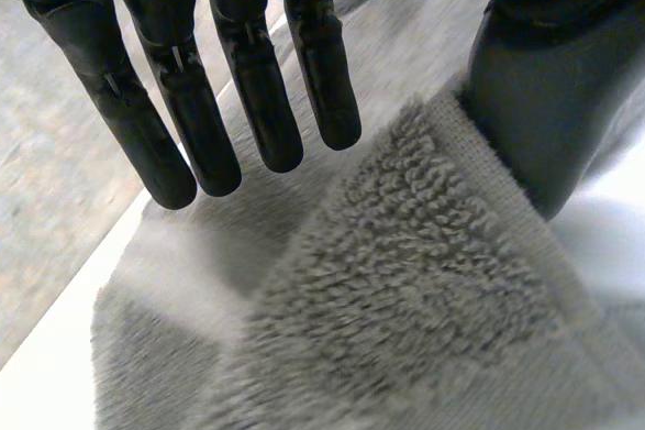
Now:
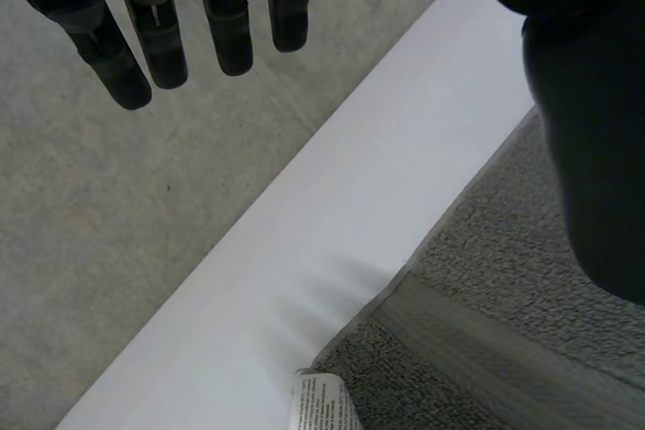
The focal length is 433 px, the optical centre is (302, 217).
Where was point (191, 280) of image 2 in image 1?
[52, 310]
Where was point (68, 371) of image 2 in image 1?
out of view
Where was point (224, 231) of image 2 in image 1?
[90, 252]
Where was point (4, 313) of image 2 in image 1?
out of view
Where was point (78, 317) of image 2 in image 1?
out of view
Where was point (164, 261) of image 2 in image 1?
[20, 292]
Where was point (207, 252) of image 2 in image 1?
[71, 277]
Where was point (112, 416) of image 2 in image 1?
out of view
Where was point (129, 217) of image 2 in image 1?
out of view
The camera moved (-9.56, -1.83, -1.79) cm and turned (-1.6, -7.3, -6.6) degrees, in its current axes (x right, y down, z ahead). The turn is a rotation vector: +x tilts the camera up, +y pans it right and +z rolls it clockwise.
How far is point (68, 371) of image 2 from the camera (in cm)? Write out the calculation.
Match in image 1: out of view, so can't triangulate
Estimated depth ~ 53.9 cm
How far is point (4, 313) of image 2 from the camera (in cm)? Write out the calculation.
Match in image 1: out of view, so can't triangulate
Estimated depth ~ 50.2 cm
